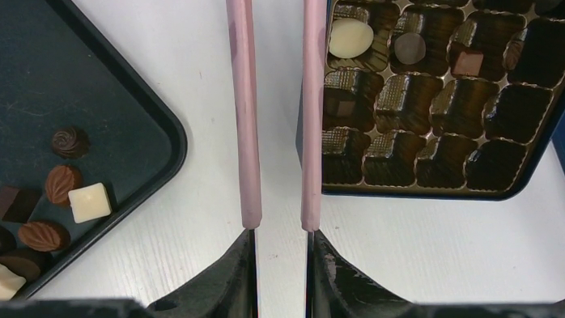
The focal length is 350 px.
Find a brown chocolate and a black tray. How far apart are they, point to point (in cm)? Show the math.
Brown chocolate: at (44, 235), depth ≈ 27.5 cm
Black tray: at (37, 77), depth ≈ 29.9 cm
Difference across the image ≈ 13.6 cm
Depth difference = 29.9 - 27.5 = 2.4 cm
Straight-line distance = √(difference across the image² + depth difference²) = √(13.6² + 2.4²) = 13.8 cm
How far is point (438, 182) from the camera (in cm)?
27.5
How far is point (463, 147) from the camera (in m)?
0.273
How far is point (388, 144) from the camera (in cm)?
28.5
